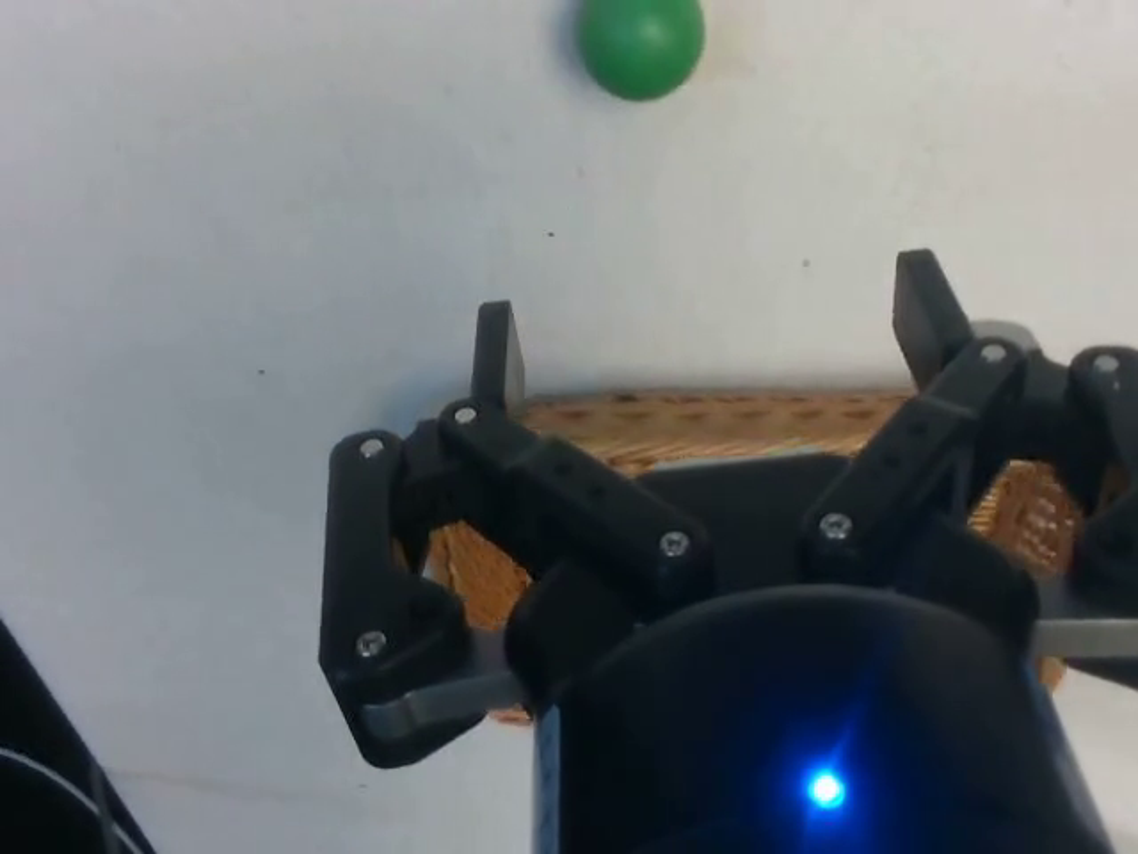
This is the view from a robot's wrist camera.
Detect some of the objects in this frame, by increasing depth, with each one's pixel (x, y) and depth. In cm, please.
- green ball: [639, 50]; 34.8 cm
- brown wicker basket: [1026, 513]; 51.0 cm

